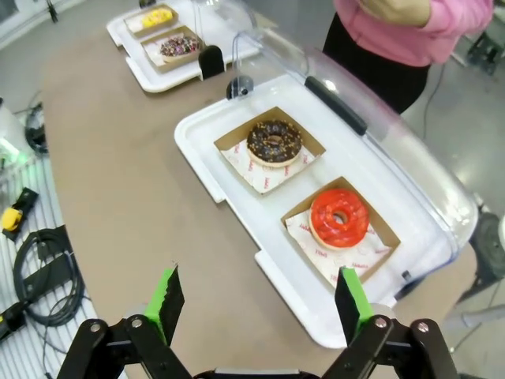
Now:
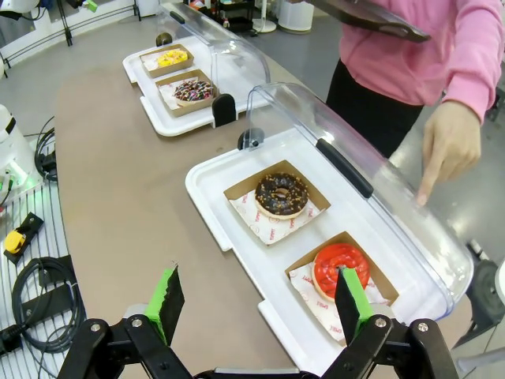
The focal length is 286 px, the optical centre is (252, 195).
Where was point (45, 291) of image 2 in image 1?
[44, 264]
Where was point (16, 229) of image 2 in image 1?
[13, 206]
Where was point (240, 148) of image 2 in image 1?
[229, 97]
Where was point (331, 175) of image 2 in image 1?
[325, 121]
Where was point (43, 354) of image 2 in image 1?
[47, 328]
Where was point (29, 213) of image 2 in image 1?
[24, 188]
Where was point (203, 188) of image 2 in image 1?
[193, 140]
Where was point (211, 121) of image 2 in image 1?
[199, 74]
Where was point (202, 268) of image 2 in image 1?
[196, 221]
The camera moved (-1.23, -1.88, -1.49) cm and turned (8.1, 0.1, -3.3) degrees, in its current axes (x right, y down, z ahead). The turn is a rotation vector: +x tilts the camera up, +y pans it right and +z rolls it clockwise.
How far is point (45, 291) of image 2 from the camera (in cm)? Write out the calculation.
In image 1: (44, 264)
Lens distortion: too large to triangulate
Depth by eye ~ 51.9 cm
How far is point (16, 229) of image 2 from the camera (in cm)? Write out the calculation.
In image 1: (13, 206)
Lens distortion: too large to triangulate
Depth by eye ~ 58.2 cm
